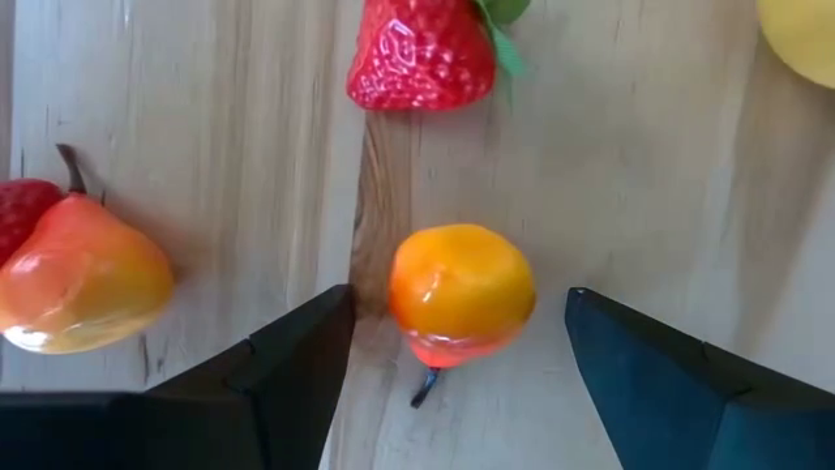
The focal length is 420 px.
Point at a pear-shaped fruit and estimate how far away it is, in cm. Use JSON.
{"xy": [81, 285], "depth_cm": 8.0}
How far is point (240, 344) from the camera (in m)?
0.073
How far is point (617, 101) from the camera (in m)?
0.103
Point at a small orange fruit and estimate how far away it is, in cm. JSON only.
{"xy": [462, 293], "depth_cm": 8.1}
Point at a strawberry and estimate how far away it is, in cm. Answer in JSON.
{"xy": [422, 58], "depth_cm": 7.5}
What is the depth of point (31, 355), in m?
0.108
